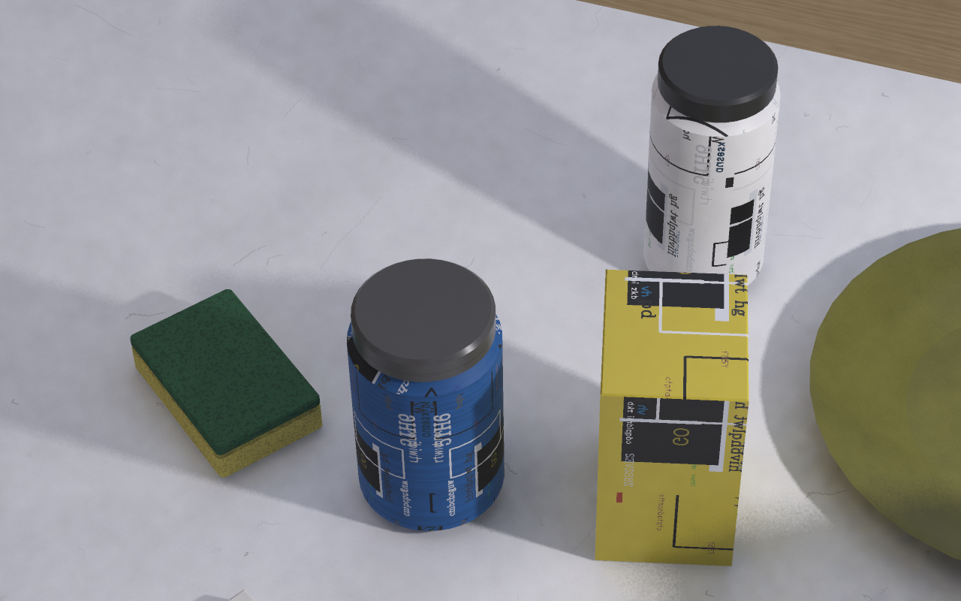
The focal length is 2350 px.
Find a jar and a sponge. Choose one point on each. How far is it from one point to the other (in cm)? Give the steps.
Jar: pixel (711, 153), depth ≈ 115.4 cm
Sponge: pixel (226, 382), depth ≈ 117.2 cm
Gap across the image ≈ 26.6 cm
Depth gap = 117.2 - 115.4 = 1.8 cm
Total distance = √(gap across the image² + depth gap²) = √(26.6² + 1.8²) = 26.7 cm
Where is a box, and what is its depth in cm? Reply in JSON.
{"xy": [671, 416], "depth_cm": 104.2}
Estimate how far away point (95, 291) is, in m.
1.250
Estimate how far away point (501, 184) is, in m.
1.299
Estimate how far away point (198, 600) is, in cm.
111.3
